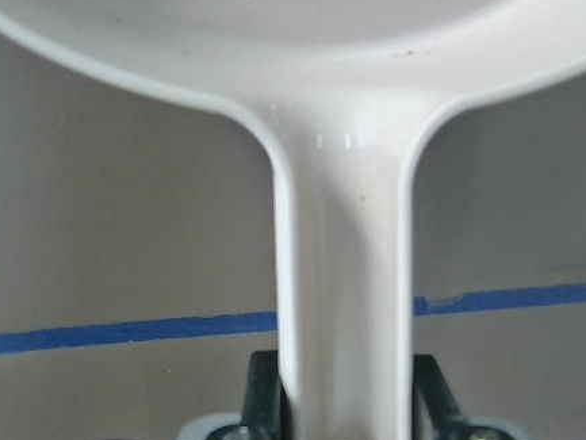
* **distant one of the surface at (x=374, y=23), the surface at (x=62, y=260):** surface at (x=62, y=260)
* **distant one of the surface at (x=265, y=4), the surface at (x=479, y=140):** surface at (x=479, y=140)
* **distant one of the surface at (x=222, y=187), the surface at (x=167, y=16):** surface at (x=222, y=187)
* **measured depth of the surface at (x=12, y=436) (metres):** 0.255
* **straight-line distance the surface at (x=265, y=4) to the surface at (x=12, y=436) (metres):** 0.198
